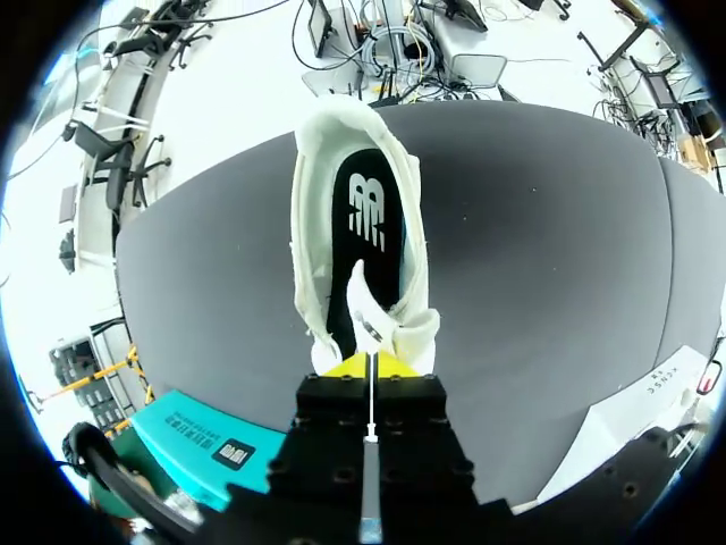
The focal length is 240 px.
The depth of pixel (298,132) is 120 mm.
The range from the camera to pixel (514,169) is 187 mm.
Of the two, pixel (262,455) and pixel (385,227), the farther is pixel (262,455).
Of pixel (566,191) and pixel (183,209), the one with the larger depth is pixel (183,209).
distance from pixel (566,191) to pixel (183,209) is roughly 504 mm
